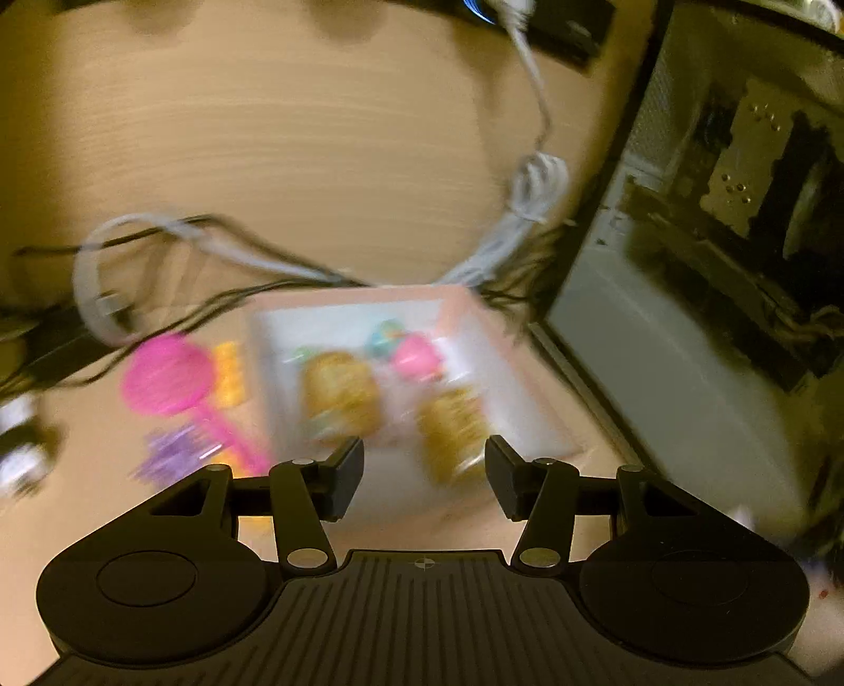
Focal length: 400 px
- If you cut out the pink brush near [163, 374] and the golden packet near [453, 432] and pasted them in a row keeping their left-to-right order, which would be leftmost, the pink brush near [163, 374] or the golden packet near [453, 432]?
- The pink brush
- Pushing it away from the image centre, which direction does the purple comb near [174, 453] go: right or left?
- Left
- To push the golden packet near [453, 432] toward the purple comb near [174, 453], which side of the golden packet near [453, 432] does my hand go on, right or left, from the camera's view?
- Right
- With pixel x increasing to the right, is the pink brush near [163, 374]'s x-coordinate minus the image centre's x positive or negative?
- Negative
